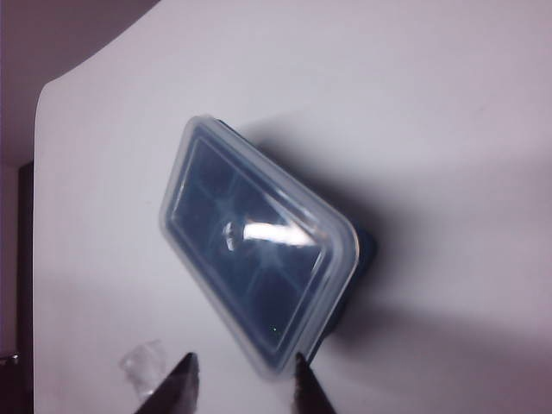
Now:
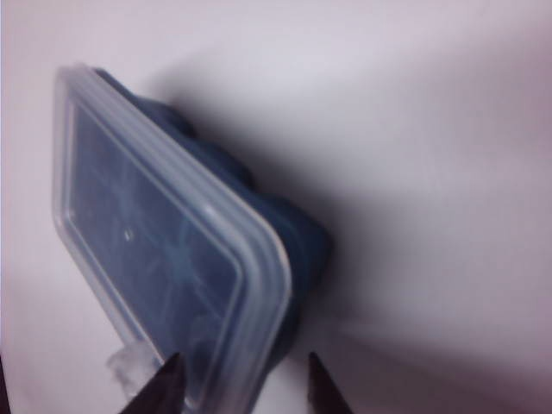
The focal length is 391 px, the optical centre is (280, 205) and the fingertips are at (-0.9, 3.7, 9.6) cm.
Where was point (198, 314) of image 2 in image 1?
[280, 287]
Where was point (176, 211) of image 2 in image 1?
[273, 212]
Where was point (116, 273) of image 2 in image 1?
[211, 260]
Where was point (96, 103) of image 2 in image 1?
[219, 137]
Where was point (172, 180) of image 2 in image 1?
[275, 189]
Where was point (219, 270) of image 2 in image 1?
[303, 254]
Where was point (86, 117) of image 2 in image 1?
[206, 148]
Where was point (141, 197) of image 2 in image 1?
[240, 205]
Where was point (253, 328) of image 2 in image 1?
[326, 293]
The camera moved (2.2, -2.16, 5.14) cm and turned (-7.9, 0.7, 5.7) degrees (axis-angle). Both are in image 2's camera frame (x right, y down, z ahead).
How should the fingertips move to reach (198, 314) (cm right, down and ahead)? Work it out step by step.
Match in image 1: (280, 287)
Lens distortion: small
Corrected for the turn = (280, 287) rotated by (7.9, -0.7, -5.7) degrees = (281, 232)
Parallax in x = 281 - 198 = 83 px
Pixels from centre = 281 - 280 = 1 px
Depth = (focal length * move right - pixels from centre * move ahead) / parallax = (391 * 2.2 - 1 * 5.14) / 83 = (860.2 - 5.14) / 83 = 855.06 / 83 = 10.3 cm
Right of the camera = (x - centre x) * depth / focal length = (198 - 280) * 10.3 / 391 = -2.2 cm
Down from the camera = (y - centre y) * depth / focal length = (314 - 205) * 10.3 / 391 = 2.9 cm
From the fingertips = (right, down, depth) - fingertips = (-2.2, 2.9, 10.3) - (-0.9, 3.7, 9.6) = (-1.3, -0.8, 0.7) cm
Between the fingers? maybe
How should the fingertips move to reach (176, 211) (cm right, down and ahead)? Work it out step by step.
Match in image 1: (273, 212)
Lens distortion: small
Corrected for the turn = (273, 212) rotated by (7.9, -0.7, -5.7) degrees = (266, 159)
Parallax in x = 266 - 176 = 90 px
Pixels from centre = 266 - 280 = -14 px
Depth = (focal length * move right - pixels from centre * move ahead) / parallax = (391 * 2.2 - (-14) * 5.14) / 90 = (860.2 - (-71.96)) / 90 = 932.16 / 90 = 10.4 cm
Right of the camera = (x - centre x) * depth / focal length = (176 - 280) * 10.4 / 391 = -2.8 cm
Down from the camera = (y - centre y) * depth / focal length = (211 - 205) * 10.4 / 391 = 0.2 cm
From the fingertips = (right, down, depth) - fingertips = (-2.8, 0.2, 10.4) - (-0.9, 3.7, 9.6) = (-1.9, -3.5, 0.8) cm
Between the fingers? no
